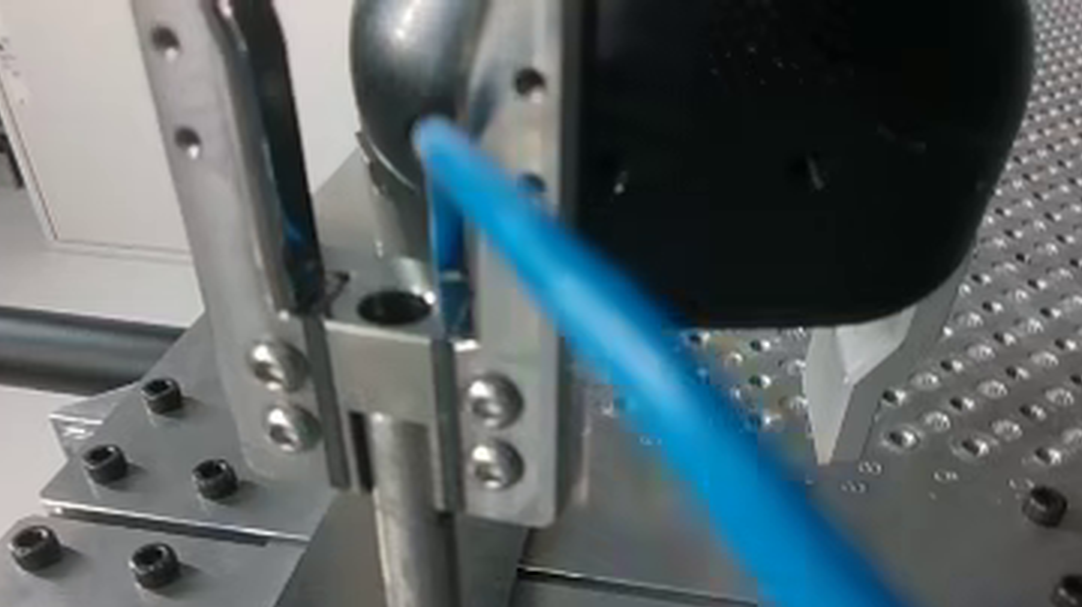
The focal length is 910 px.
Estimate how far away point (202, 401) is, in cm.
26.5
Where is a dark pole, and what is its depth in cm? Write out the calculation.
Pixel: (13, 347)
Edge pixels: (52, 388), (61, 314)
Span in the image = √((61 − 52)² + (388 − 314)²) = 75 px
Actual span ≈ 2.8 cm
Distance from the camera = focal length × actual span / span in the image = 910 × 2.8 / 75 = 34.0 cm
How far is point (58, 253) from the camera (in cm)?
166.7
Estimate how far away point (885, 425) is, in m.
0.267
